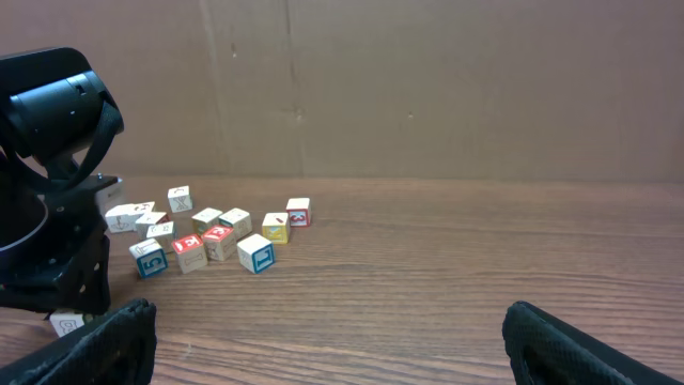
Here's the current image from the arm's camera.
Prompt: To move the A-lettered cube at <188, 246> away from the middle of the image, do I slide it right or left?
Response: left

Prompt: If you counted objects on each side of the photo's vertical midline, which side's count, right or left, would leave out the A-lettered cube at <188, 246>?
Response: right

